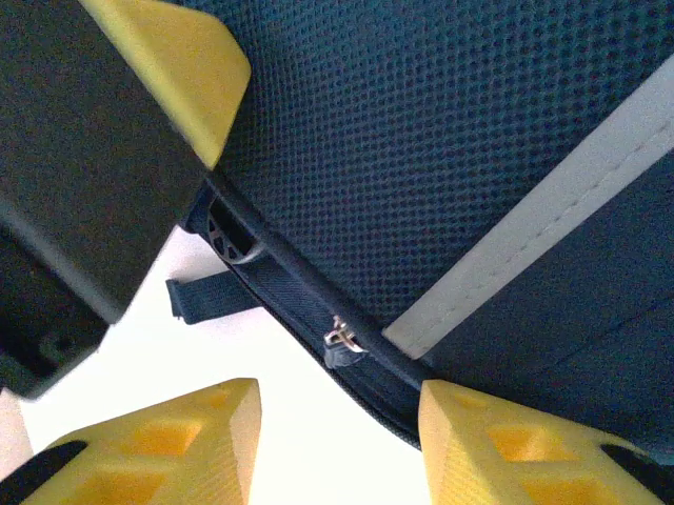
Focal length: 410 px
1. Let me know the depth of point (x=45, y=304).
0.080 m
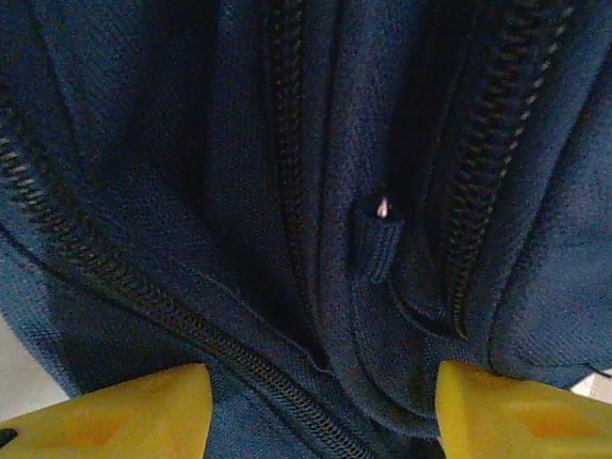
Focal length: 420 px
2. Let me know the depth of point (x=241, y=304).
0.086 m
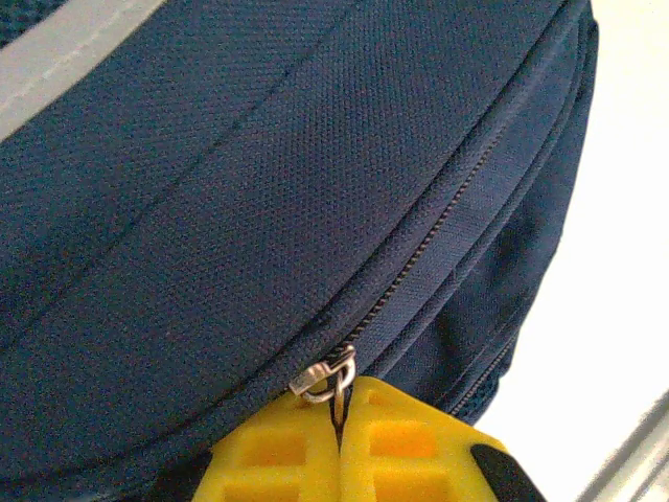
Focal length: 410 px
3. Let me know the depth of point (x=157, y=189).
0.074 m
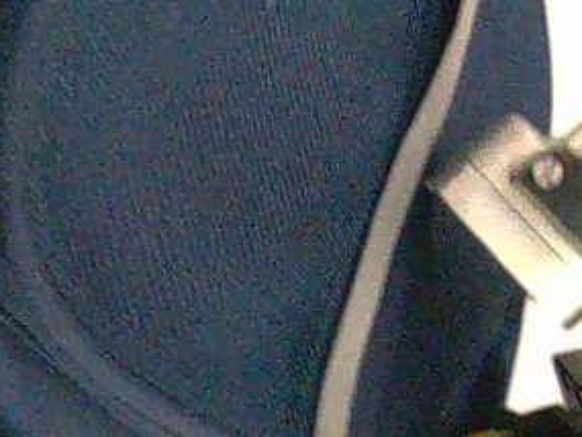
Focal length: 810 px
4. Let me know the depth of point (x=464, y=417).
0.207 m
